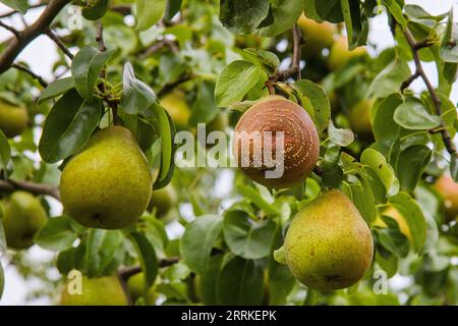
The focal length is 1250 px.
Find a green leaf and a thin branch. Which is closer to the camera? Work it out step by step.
Green leaf: at (165, 146), depth ≈ 98.1 cm
Thin branch: at (138, 269), depth ≈ 139.7 cm
Depths: 98.1 < 139.7
Closer to the camera: green leaf
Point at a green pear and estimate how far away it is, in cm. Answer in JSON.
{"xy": [107, 181], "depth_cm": 93.6}
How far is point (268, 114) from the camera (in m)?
0.889
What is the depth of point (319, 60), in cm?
172.2
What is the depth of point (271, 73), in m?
0.970
